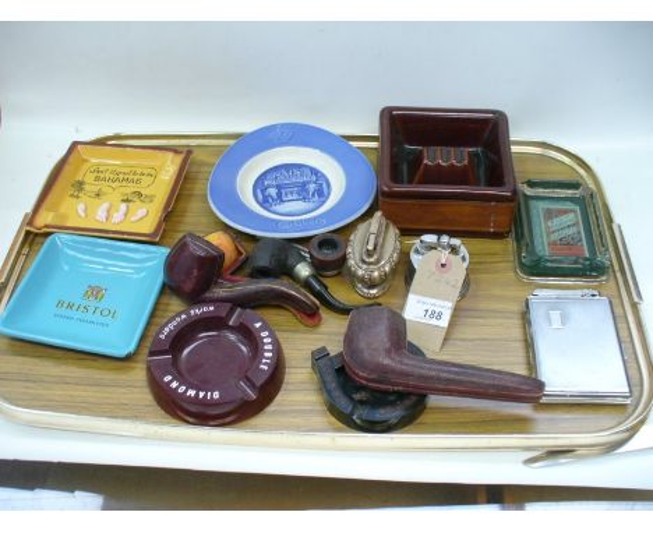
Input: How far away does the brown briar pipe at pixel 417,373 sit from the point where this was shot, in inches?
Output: 32.7 inches
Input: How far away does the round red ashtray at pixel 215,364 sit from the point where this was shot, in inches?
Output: 34.7 inches
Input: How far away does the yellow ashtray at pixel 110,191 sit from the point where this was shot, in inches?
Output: 40.2 inches
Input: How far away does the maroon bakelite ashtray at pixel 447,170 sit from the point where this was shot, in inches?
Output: 38.4 inches
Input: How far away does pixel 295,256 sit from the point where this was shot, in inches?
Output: 36.9 inches
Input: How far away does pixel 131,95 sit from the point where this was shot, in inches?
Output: 43.0 inches
